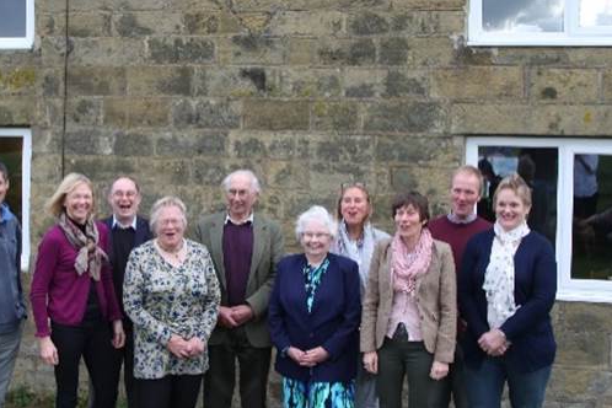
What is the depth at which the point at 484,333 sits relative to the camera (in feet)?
20.3

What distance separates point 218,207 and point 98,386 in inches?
97.6

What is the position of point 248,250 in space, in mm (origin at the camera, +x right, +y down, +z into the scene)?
(-385, 303, 6699)

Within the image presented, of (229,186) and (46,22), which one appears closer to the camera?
(229,186)

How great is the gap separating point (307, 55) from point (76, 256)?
304 centimetres

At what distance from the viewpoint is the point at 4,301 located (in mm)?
6343

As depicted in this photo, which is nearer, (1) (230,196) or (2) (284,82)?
(1) (230,196)

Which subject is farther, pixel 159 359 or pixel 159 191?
pixel 159 191

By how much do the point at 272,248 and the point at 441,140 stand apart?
2146mm

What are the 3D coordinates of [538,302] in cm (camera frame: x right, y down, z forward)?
(135, 57, 602)

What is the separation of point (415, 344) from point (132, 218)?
200 centimetres

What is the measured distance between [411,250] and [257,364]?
1.37m

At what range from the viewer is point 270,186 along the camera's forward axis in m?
8.50

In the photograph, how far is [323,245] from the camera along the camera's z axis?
6222 mm

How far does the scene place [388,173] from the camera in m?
8.29

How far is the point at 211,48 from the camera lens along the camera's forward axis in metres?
8.58

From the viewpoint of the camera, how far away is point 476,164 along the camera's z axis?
8.29 metres

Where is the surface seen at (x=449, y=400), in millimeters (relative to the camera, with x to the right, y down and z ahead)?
(934, 1286, 6792)

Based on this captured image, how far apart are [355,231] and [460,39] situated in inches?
93.2

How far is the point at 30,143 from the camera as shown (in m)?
9.10

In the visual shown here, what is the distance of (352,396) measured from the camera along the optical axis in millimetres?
6392
